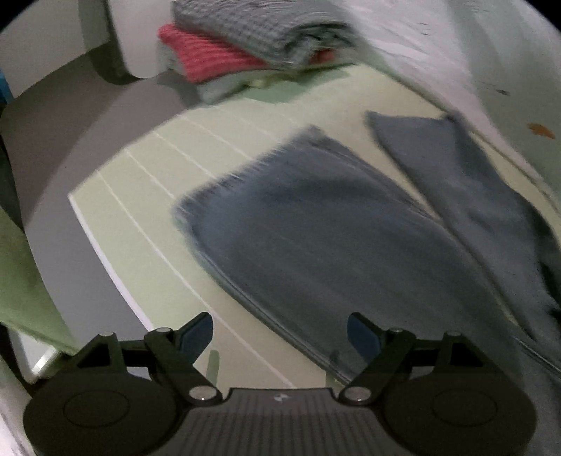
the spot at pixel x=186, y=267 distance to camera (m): 0.224
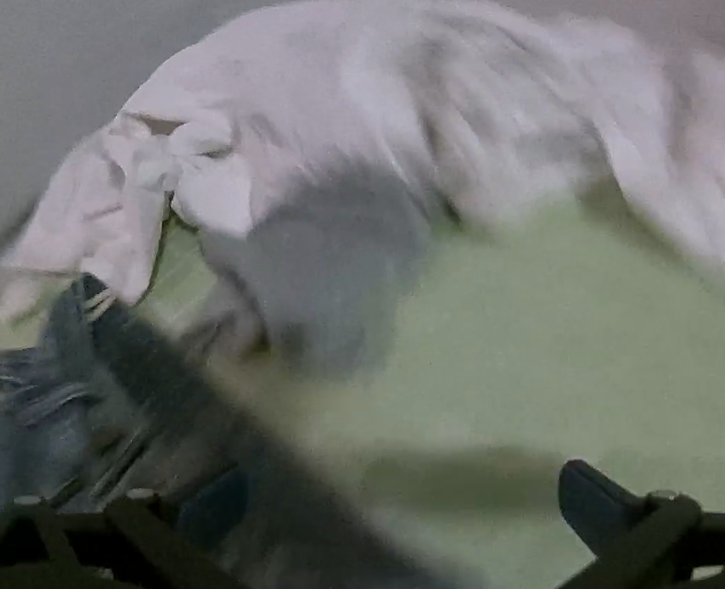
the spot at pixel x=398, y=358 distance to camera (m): 0.213
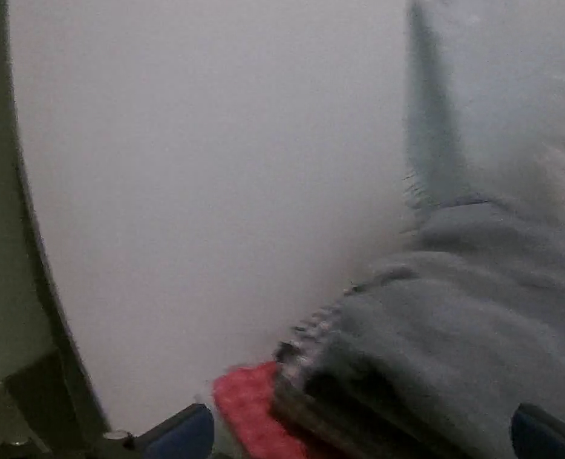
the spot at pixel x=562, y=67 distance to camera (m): 0.362
